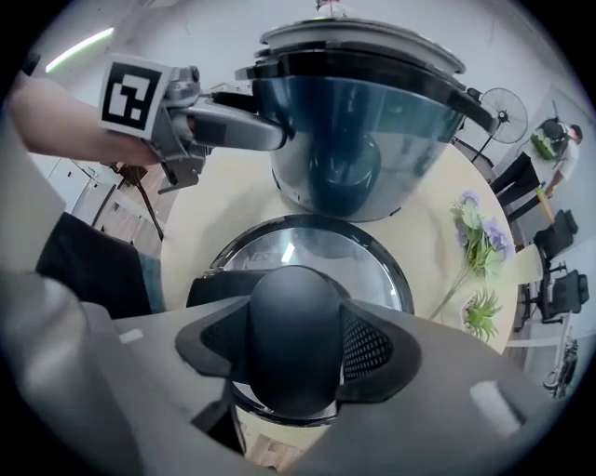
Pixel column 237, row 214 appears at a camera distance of 0.250 m.
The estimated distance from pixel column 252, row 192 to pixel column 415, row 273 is 0.331 m.
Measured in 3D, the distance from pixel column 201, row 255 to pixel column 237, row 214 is 0.100 m.
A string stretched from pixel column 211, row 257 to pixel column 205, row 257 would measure 0.014 m.
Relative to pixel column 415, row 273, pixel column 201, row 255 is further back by 0.035 m.
